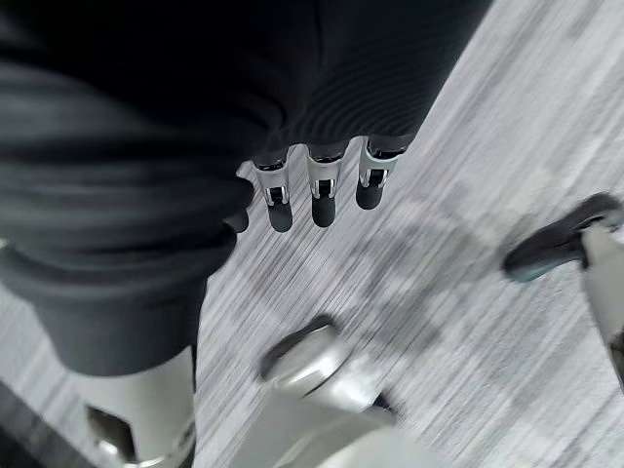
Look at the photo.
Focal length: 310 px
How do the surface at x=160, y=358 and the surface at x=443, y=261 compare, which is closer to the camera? surface at x=160, y=358
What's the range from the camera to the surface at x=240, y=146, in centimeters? 6.0
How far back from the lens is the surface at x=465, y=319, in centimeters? 56.4
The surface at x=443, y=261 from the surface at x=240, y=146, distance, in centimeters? 57.9
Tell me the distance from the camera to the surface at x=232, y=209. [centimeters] 6.7
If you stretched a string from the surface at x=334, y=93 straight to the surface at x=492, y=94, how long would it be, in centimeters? 64.8
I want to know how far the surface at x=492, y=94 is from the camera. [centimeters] 56.3
